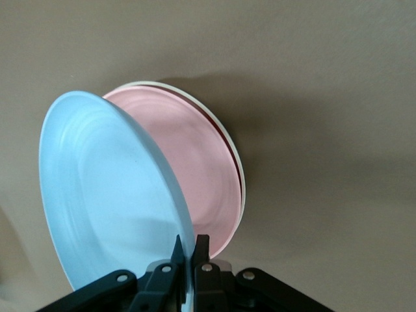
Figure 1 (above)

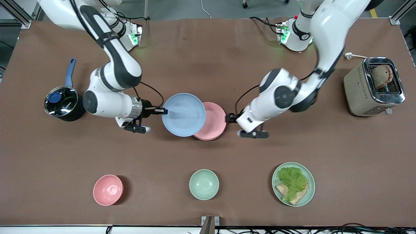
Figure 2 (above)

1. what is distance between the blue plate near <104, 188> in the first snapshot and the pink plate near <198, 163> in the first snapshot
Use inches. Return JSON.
{"answer_in": 3.5}
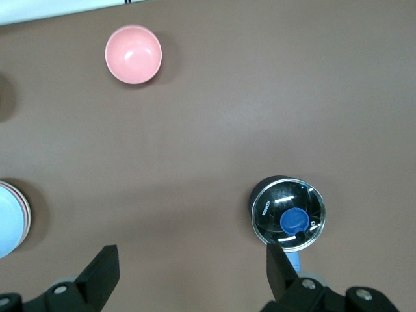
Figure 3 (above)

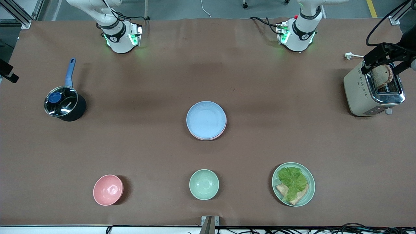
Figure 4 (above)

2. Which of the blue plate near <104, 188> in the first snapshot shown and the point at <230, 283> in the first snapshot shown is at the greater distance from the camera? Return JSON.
{"answer": "blue plate near <104, 188> in the first snapshot shown"}
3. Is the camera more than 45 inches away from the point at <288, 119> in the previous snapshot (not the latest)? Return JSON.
{"answer": false}
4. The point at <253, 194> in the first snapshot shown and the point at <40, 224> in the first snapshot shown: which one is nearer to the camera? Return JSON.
{"answer": "point at <253, 194> in the first snapshot shown"}
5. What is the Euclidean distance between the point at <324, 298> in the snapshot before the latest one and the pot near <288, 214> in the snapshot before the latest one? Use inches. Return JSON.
{"answer_in": 20.7}
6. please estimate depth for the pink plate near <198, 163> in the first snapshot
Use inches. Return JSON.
{"answer_in": 9.6}
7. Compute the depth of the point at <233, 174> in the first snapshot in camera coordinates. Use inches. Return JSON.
{"answer_in": 9.0}
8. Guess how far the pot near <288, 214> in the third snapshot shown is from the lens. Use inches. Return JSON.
{"answer_in": 23.5}
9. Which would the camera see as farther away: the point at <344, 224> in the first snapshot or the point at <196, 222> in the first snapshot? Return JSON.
{"answer": "point at <196, 222> in the first snapshot"}
